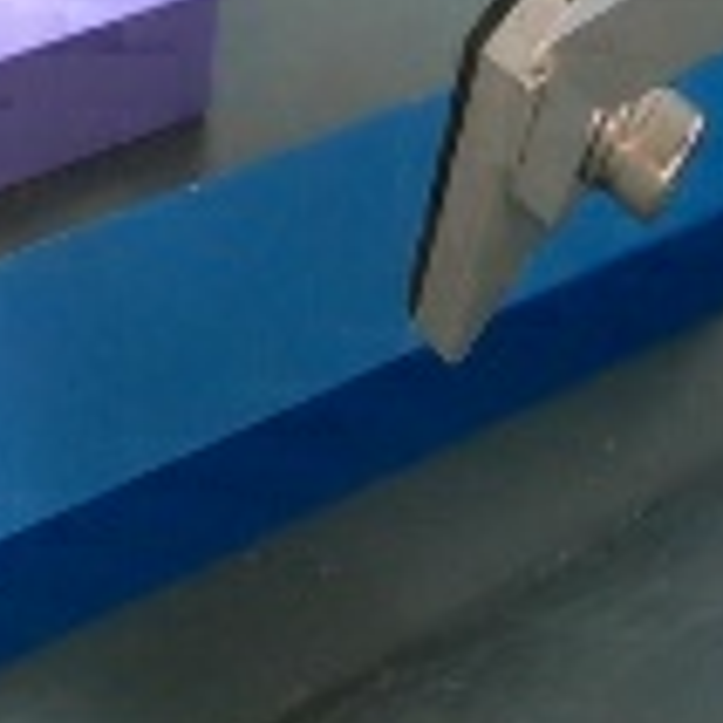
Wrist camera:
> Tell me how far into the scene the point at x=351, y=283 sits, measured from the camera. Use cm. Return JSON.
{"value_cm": 18.5}
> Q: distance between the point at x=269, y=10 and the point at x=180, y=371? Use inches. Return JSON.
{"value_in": 4.4}
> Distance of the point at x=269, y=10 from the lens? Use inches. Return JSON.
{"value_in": 10.3}
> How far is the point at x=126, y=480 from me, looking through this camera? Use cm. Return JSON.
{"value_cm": 16.1}
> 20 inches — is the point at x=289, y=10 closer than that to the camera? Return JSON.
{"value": true}
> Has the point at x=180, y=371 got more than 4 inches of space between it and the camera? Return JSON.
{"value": true}
